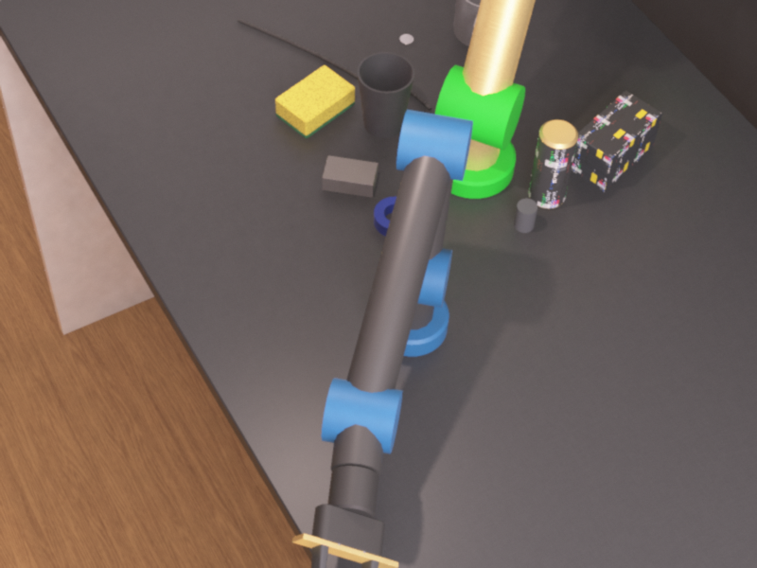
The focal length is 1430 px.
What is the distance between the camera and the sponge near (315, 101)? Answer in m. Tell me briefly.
The depth is 2.08 metres.
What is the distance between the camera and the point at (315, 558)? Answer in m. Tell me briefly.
The depth is 1.56 metres.
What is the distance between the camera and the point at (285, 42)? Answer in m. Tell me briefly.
The depth is 2.21 metres.
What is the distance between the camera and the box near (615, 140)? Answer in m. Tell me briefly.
The depth is 2.01 metres.
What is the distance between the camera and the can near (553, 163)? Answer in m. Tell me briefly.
The depth is 1.94 metres.
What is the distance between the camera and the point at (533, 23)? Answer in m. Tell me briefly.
The depth is 2.25 metres.
